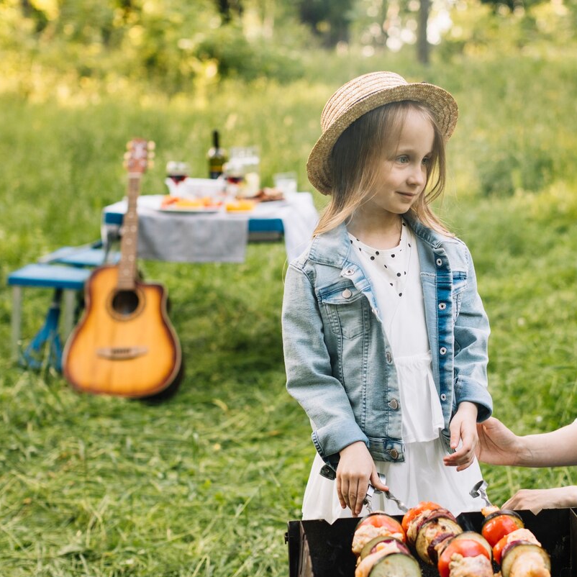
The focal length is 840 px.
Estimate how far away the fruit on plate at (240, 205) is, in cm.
541.4
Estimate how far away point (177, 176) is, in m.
5.578
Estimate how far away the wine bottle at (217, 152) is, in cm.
600.4
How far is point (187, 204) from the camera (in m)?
5.352
